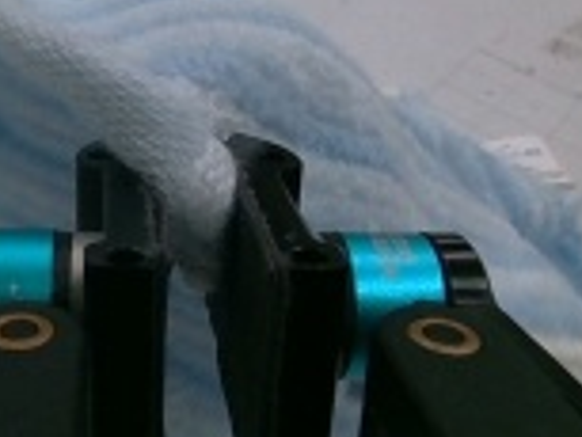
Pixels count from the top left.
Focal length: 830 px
Work out how far point (519,340) is from the camera's viewpoint.
Options: 14.3 centimeters | 4.5 centimeters | 8.1 centimeters
8.1 centimeters
what depth is point (74,302) at
Options: 24.4 centimeters | 8.4 centimeters | 14.4 centimeters | 41.5 centimeters
8.4 centimeters
Please estimate how far the towel at (55,51) lies from point (24,32).
0.8 centimeters
